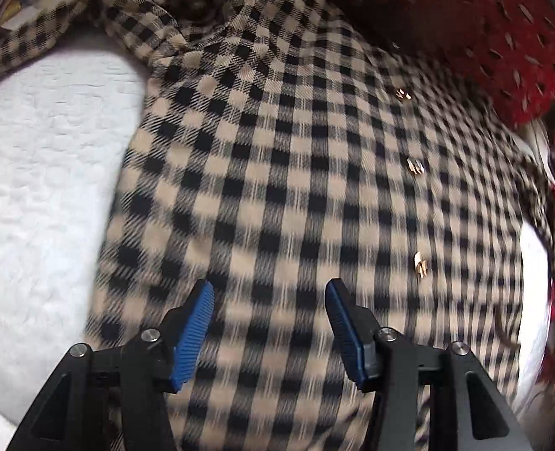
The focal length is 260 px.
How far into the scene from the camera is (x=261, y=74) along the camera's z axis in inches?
8.05

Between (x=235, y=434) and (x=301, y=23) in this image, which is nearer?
(x=235, y=434)

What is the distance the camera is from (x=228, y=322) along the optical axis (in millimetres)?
147

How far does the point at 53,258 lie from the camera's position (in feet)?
0.38

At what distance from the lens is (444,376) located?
0.189 ft

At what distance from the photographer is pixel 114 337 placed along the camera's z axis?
0.388 feet

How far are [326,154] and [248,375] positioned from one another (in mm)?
167

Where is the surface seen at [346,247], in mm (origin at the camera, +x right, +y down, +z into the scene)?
(49, 16, 178)

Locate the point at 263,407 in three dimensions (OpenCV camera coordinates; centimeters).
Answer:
(-0.8, 11.7, 13.6)

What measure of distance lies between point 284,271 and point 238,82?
15.7cm

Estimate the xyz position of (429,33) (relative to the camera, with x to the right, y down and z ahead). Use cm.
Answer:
(25.1, -30.9, 27.9)

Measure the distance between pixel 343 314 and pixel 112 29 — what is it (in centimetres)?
30.6

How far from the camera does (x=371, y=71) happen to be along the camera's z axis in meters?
0.24

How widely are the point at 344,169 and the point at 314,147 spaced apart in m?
0.03

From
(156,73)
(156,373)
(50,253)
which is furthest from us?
(156,73)

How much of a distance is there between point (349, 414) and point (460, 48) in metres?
0.53

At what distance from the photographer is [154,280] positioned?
13.8 centimetres

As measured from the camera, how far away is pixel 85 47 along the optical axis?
0.16 m

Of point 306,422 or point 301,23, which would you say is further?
point 301,23

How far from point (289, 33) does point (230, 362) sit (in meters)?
0.30

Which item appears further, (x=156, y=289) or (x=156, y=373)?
(x=156, y=289)

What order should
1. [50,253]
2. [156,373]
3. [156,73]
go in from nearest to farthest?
1. [156,373]
2. [50,253]
3. [156,73]

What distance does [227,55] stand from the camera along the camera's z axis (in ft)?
0.62
